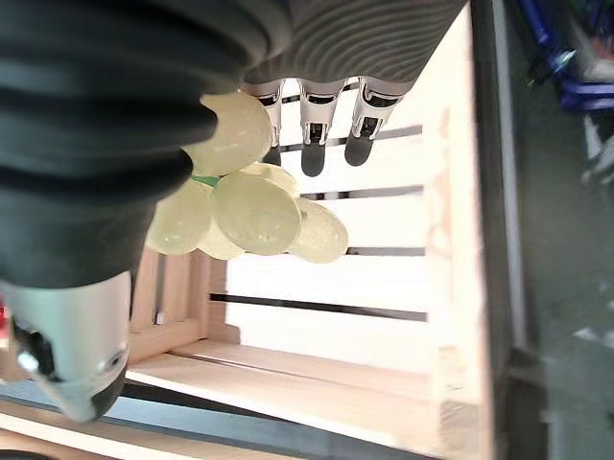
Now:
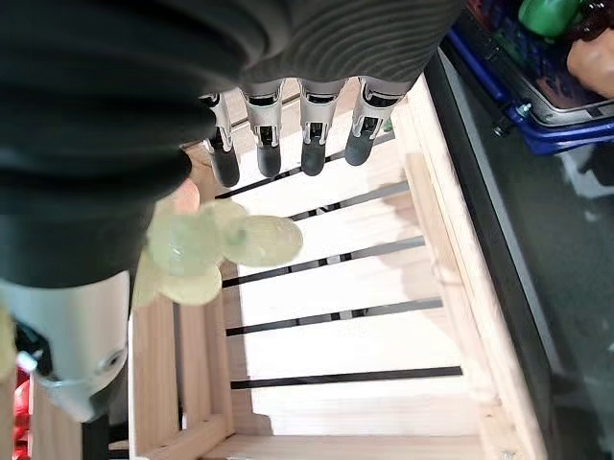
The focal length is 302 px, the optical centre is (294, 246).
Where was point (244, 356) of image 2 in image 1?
[224, 272]
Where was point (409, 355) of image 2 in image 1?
[382, 295]
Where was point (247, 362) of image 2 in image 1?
[227, 278]
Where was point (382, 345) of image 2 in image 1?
[359, 282]
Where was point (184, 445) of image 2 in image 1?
[157, 336]
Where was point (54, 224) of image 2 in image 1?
on the gripper
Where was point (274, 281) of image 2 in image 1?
hidden
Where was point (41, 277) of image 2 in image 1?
on the gripper
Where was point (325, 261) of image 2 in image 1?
[321, 194]
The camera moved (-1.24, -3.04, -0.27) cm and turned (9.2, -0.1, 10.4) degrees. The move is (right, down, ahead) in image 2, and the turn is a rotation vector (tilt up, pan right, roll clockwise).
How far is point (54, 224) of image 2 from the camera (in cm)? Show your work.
In image 1: it moves with the camera, so can't triangulate
Estimated depth ≈ 5.3 cm
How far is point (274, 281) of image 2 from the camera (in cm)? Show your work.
In image 1: hidden, so can't triangulate
Estimated depth ≈ 45.1 cm
